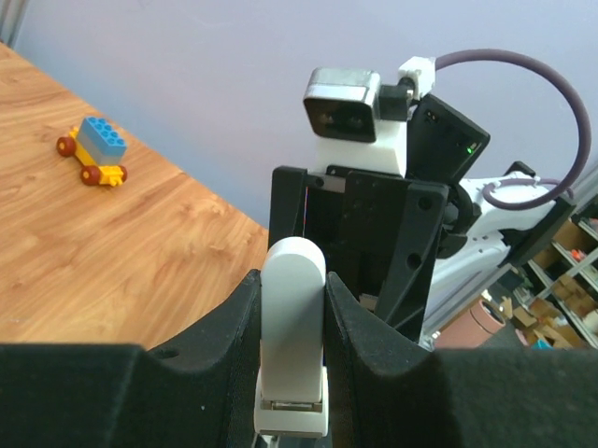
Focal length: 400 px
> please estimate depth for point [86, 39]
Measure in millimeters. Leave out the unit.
749
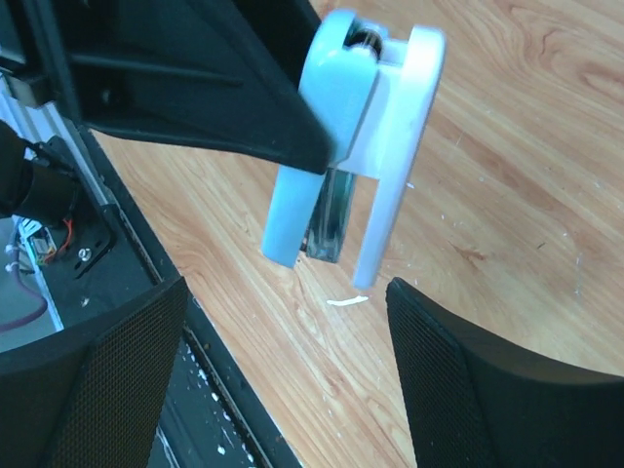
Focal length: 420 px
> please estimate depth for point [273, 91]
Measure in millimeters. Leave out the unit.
117
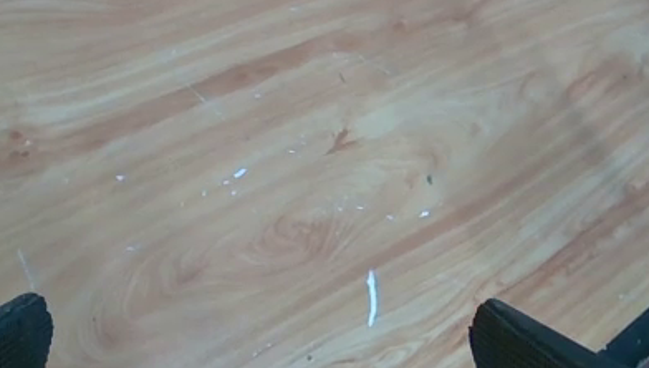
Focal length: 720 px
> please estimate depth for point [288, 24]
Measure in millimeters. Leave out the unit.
472
